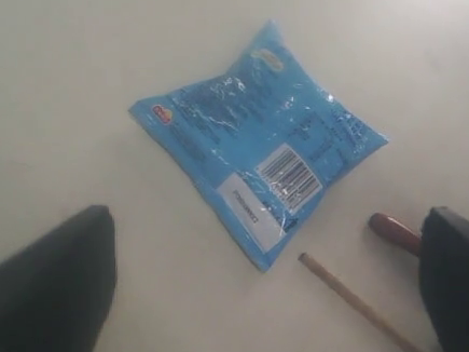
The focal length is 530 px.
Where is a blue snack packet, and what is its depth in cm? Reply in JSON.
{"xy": [262, 139], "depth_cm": 33.6}
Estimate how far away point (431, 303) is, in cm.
11.5
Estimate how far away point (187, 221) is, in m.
0.32
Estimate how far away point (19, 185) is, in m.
0.30
